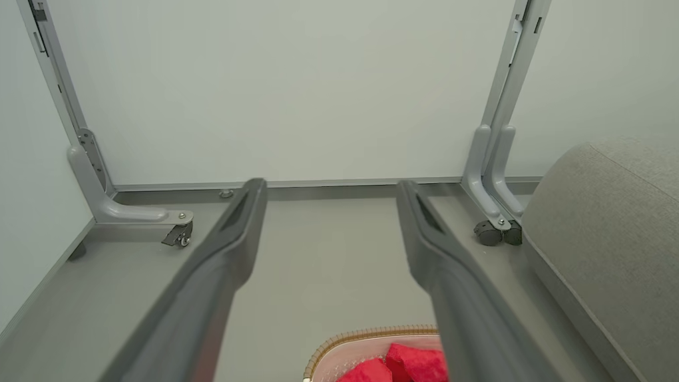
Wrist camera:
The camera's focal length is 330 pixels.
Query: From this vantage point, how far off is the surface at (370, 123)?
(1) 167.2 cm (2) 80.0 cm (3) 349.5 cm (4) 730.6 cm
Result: (2)
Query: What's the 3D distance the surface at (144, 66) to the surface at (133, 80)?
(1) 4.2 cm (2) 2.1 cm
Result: (1)
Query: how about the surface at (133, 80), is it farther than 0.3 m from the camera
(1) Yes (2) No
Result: (1)
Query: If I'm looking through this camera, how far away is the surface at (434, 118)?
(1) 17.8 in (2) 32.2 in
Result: (2)
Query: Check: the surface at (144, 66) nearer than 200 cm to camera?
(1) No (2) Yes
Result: (2)
